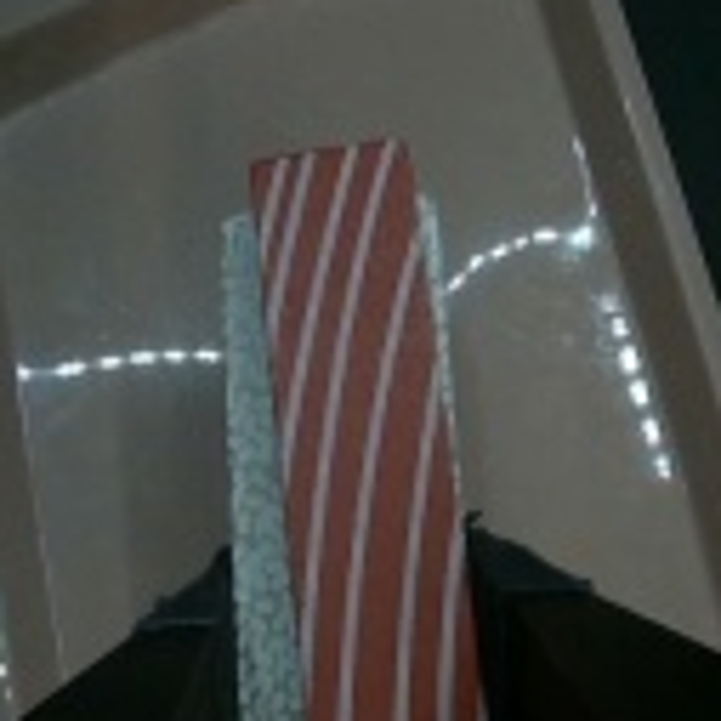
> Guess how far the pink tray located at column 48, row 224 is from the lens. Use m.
approx. 0.191 m
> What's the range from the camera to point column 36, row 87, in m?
approx. 0.197 m
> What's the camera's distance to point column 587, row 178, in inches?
approx. 7.9 in
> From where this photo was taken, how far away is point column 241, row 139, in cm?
approx. 19.9 cm
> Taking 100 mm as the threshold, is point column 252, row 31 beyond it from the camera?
yes
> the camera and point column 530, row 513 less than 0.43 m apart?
yes
